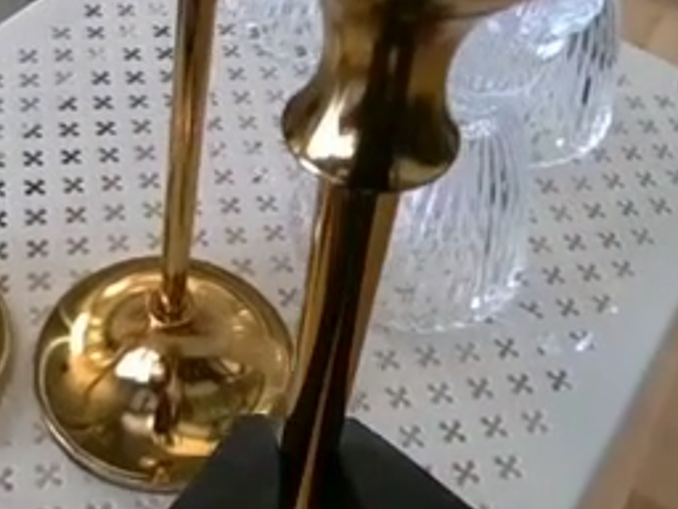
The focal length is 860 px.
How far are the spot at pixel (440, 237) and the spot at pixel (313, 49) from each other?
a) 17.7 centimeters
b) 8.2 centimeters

b

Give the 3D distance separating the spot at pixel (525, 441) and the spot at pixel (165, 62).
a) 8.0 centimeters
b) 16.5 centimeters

b

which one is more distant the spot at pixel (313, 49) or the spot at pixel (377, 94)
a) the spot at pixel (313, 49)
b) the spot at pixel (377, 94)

a

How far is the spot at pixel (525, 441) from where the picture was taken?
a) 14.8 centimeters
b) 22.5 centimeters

b

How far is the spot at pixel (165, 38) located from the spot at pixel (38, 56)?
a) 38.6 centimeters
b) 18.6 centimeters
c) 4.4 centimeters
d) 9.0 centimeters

c

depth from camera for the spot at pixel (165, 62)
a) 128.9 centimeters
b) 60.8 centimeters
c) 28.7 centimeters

c

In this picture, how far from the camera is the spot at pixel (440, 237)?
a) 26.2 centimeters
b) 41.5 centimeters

a

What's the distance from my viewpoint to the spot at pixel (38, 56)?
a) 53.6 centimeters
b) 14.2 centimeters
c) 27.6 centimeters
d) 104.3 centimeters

c

